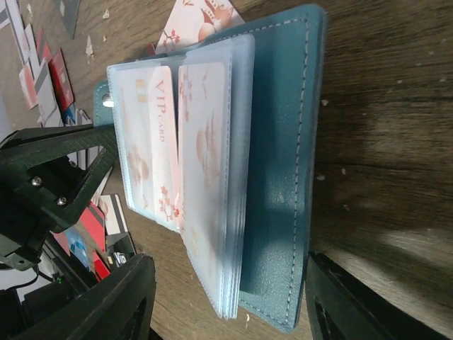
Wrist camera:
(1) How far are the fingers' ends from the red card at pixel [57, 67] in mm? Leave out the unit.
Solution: 292
